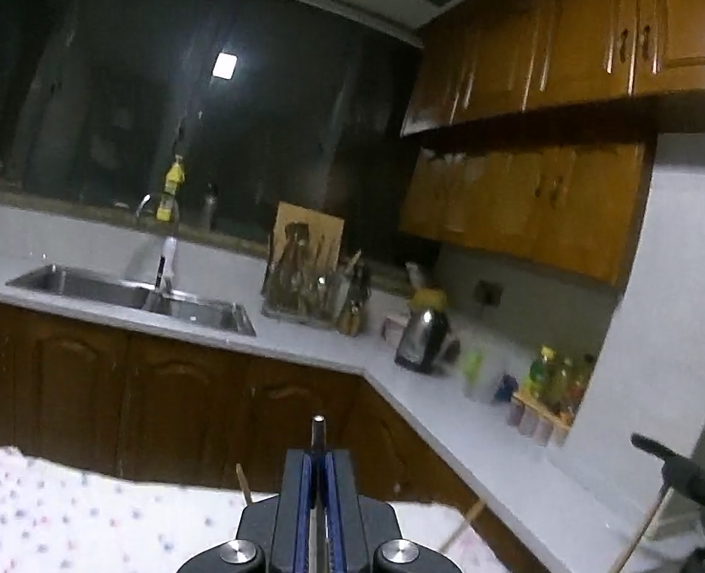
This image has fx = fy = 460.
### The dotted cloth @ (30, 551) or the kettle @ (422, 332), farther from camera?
The kettle.

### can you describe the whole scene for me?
it's a kitchen with wooden cabinets and a pale counter that turns a corner, with a double steel sink under a dark window. a metal kettle, a rack of utensils and some bottles sit along the counter. in front there's a white cloth with small colored spots, and a dark gripper pokes in from the bottom.

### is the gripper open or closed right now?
it looks closed

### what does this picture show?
a tilted view of a home kitchen with wooden cabinets, a sink and a cluttered counter, seen from behind a dark gripper.

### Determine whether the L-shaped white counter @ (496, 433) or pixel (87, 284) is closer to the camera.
The L-shaped white counter @ (496, 433).

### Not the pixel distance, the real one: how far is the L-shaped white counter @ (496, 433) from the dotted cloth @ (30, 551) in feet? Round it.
4 feet.

